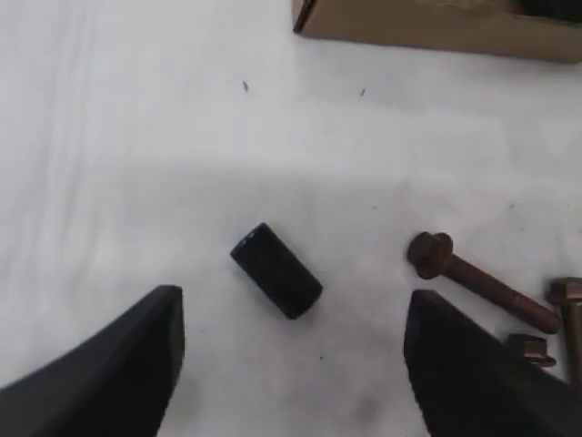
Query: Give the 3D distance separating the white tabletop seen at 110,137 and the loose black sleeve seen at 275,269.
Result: about 8.1 cm
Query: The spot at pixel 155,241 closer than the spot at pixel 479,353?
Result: no
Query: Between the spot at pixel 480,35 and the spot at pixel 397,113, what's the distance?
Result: about 4.8 cm
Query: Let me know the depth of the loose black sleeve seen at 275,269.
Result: about 16.4 cm
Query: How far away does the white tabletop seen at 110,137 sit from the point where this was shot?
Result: about 17.3 cm
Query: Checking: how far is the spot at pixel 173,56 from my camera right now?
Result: about 18.3 cm
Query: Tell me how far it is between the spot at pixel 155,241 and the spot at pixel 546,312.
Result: about 16.5 cm
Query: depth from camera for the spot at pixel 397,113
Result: about 20.2 cm
